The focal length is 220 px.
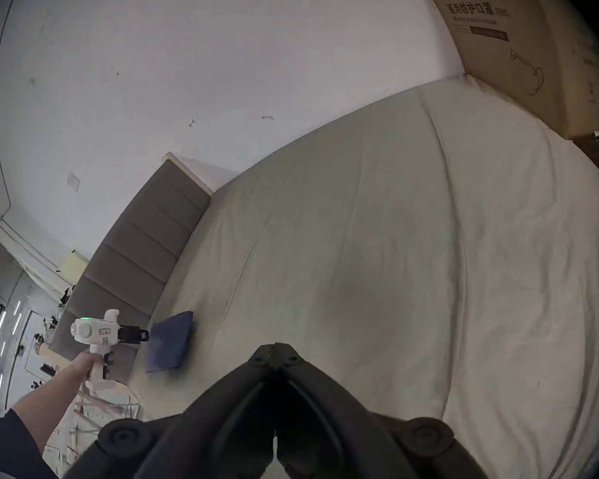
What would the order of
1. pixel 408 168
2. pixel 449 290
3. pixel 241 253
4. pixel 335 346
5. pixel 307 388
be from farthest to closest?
pixel 241 253 → pixel 408 168 → pixel 335 346 → pixel 449 290 → pixel 307 388

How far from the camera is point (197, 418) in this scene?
0.153ft

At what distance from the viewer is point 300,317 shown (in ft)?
1.237

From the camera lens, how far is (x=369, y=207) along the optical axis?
45.3cm

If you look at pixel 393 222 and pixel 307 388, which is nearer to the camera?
pixel 307 388

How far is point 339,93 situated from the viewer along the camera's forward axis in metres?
0.807

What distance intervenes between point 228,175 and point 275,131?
0.398 metres

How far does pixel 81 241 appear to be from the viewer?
2.025 meters

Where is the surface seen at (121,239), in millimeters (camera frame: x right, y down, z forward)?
(-752, -13, 723)

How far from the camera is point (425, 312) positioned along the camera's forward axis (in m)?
0.265

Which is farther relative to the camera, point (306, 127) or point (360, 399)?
point (306, 127)

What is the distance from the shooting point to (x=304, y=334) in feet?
1.147

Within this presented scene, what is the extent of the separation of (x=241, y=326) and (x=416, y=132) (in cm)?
67.6

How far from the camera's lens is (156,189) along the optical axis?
94.0 cm

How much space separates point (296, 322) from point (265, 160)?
2.942ft

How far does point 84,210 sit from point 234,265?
7.367 feet

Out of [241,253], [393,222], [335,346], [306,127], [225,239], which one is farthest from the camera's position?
[306,127]

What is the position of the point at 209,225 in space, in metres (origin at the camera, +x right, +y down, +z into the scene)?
(-0.407, -0.070, 0.944)

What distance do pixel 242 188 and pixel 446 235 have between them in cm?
86.7

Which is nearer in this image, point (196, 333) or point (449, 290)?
point (449, 290)

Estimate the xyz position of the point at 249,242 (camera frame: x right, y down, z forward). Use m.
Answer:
(-0.147, 0.010, 0.638)

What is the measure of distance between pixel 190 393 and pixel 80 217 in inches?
101.01

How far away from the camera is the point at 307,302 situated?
390 mm
